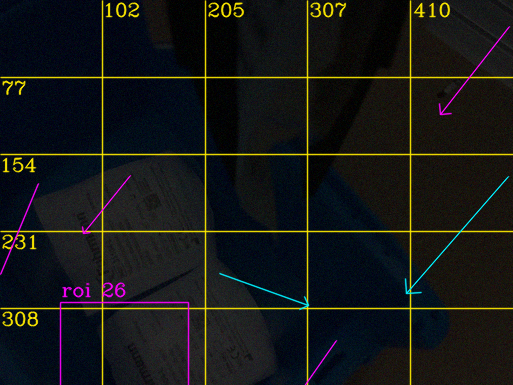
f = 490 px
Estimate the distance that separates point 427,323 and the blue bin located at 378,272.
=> 1.1 inches.
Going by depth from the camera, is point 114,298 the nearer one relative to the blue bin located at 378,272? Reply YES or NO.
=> NO.
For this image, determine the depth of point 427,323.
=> 8.0 inches.
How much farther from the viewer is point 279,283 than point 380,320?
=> 3.1 inches.
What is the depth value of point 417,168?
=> 14.3 inches.
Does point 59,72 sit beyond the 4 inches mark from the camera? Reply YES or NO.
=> YES.
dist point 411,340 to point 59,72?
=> 8.6 inches.
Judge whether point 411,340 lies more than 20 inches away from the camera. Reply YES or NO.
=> NO.
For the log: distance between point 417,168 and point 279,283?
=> 5.4 inches.
